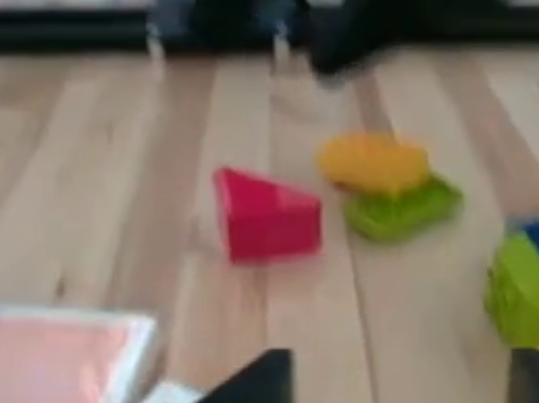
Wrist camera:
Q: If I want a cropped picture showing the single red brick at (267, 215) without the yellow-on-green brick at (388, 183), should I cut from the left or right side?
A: right
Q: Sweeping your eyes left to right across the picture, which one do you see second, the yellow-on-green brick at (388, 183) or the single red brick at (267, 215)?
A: the yellow-on-green brick
